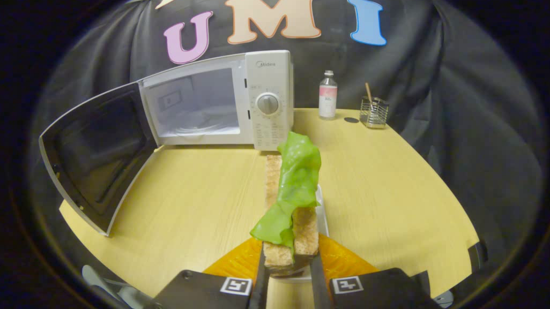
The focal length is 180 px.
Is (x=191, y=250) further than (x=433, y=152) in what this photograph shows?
No

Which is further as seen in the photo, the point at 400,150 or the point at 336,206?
the point at 400,150

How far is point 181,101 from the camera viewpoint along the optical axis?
397 mm

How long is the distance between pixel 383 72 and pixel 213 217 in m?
0.807

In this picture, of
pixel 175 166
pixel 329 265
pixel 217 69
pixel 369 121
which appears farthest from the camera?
pixel 369 121

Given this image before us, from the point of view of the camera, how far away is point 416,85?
0.520m

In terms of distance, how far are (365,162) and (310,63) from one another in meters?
0.483

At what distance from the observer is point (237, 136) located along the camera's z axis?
0.420 m

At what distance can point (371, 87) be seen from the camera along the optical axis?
0.587m

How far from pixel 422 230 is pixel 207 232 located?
0.368 meters

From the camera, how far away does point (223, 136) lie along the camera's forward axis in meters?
0.424

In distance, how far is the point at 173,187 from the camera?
320mm

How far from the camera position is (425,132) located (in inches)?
23.53

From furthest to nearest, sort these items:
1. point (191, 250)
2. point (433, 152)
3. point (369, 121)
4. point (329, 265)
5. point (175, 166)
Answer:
point (433, 152) > point (369, 121) > point (175, 166) > point (191, 250) > point (329, 265)

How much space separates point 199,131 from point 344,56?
1.999 feet

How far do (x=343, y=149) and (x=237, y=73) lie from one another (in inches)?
12.85

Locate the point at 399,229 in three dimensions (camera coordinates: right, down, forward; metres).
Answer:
(0.202, 0.139, 0.199)

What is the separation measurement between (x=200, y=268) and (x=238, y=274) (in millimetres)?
169

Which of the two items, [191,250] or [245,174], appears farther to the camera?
[245,174]

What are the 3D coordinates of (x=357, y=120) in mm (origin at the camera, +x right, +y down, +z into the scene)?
(301, -145, 567)

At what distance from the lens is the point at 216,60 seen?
29.8 centimetres

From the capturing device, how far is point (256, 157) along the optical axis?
1.324 feet

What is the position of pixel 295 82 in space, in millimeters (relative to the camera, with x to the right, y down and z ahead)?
(76, -330, 629)
